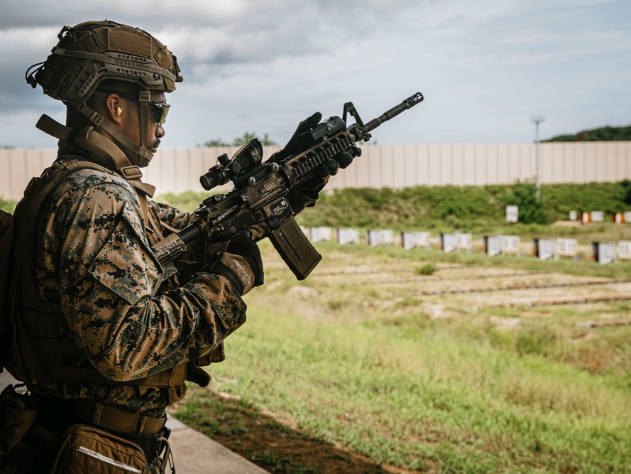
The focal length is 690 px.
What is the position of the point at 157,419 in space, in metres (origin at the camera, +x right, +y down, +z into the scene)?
(-0.48, 0.56, 2.10)

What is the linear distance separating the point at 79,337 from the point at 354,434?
336 centimetres

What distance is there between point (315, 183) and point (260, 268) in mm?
761

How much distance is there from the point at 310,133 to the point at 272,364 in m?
4.41

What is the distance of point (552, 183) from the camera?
51.0 meters

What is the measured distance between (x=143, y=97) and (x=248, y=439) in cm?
322

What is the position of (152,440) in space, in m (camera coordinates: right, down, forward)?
(-0.50, 0.62, 2.08)

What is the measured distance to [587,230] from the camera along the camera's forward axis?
36.1 m

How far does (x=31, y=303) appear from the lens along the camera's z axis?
1.92 m

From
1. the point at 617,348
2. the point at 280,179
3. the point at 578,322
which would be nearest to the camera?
the point at 280,179

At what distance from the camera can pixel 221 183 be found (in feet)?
8.25

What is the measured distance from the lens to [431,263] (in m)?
19.8

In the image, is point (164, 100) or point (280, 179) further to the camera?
point (280, 179)

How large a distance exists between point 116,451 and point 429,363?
585 cm

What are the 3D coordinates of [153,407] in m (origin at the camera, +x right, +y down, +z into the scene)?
(-0.49, 0.51, 2.07)

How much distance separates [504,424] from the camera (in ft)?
17.3

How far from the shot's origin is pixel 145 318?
1.77 metres

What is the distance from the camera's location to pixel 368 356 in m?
7.47

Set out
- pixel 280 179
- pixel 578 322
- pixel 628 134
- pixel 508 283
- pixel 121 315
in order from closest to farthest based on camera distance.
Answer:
pixel 121 315 → pixel 280 179 → pixel 578 322 → pixel 508 283 → pixel 628 134

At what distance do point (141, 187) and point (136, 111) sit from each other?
0.24 meters

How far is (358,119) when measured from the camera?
3075mm

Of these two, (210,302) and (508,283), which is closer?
(210,302)

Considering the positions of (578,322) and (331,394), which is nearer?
(331,394)
